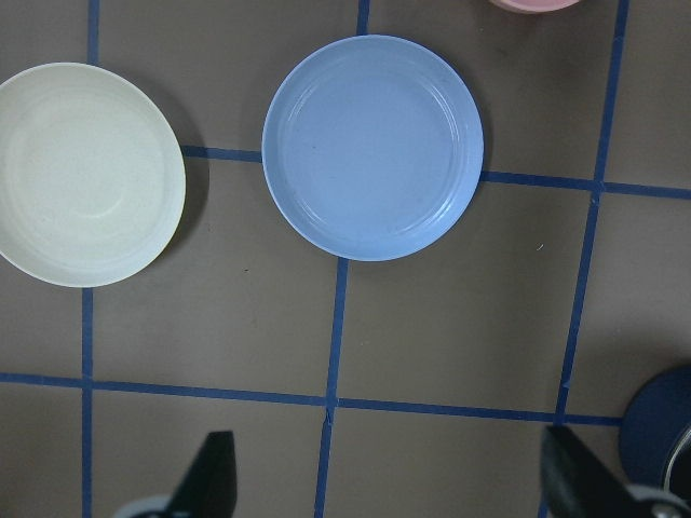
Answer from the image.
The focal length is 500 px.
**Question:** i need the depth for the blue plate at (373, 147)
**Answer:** I'd say 48cm.

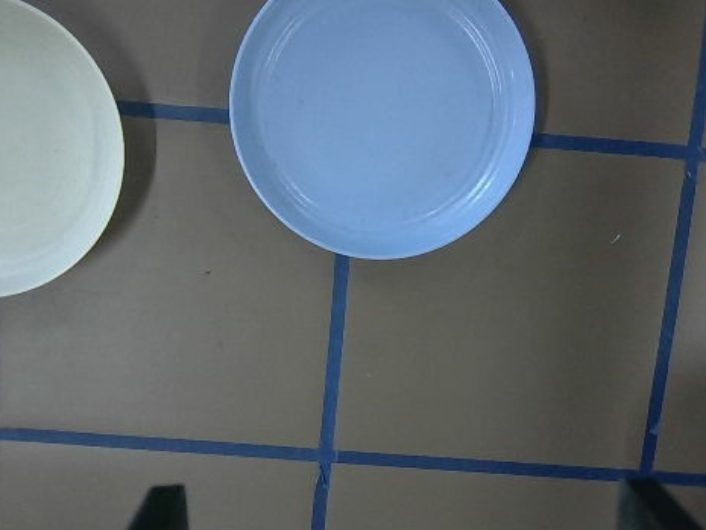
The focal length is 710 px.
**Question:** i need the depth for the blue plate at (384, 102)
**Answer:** I'd say 48cm.

